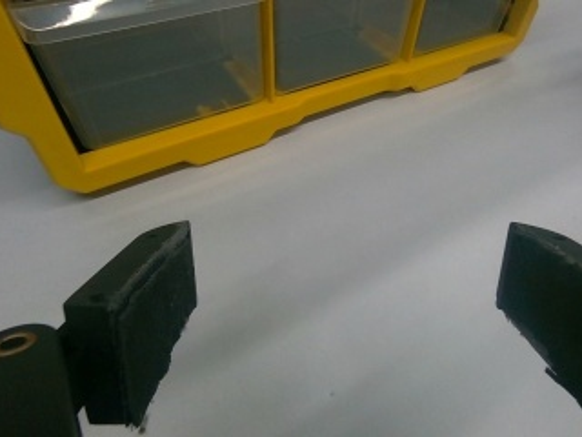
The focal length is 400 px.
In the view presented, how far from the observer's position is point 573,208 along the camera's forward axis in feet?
0.800

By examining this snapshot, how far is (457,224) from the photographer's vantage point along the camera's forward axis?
233 mm

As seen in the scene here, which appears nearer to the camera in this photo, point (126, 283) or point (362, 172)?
point (126, 283)

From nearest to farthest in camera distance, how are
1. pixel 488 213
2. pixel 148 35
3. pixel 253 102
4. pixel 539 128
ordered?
pixel 148 35
pixel 488 213
pixel 253 102
pixel 539 128

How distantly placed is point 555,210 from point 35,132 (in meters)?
0.301

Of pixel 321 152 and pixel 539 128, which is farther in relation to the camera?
pixel 539 128

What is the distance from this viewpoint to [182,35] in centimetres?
21.2

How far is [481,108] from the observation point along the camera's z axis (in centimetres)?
31.6

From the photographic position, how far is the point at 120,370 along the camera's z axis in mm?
66

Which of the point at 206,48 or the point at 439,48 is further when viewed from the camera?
the point at 439,48

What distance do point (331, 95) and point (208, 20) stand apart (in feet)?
0.337

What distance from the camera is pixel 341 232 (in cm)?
22.9

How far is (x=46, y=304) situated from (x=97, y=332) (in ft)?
0.526

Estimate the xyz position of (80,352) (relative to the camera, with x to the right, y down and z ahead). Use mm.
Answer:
(-34, 22, 66)

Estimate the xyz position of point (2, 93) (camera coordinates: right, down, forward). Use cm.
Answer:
(-12.9, -5.6, 18.2)

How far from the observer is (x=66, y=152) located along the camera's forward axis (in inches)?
8.44

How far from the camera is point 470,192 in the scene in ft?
0.827

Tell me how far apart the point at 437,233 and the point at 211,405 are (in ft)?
0.498

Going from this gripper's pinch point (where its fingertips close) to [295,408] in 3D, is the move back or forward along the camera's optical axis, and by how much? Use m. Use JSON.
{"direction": "forward", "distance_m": 0.054}

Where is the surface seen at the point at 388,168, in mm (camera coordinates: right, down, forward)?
(67, -34, 266)

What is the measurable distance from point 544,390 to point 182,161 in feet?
0.782

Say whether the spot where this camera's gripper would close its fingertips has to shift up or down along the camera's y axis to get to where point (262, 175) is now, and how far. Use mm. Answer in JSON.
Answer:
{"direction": "up", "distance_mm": 34}

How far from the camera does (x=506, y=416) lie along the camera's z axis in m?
0.163

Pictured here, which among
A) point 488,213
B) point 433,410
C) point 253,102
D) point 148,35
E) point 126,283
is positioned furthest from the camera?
point 253,102

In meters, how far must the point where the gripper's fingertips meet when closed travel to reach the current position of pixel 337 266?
0.104

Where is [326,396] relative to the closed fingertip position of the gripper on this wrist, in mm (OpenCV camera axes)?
(-1, 70, 58)

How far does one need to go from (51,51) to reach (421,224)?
21.0cm
